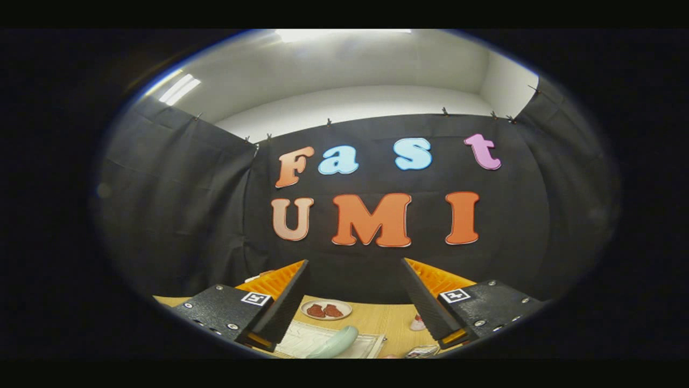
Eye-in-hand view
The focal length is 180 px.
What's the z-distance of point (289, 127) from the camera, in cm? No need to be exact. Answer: 154 cm
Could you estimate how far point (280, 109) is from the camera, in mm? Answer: 1649 mm
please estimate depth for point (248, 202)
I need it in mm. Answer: 983 mm
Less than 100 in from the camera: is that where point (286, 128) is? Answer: yes
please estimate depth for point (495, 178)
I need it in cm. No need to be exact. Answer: 61 cm
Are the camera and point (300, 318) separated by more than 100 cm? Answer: no
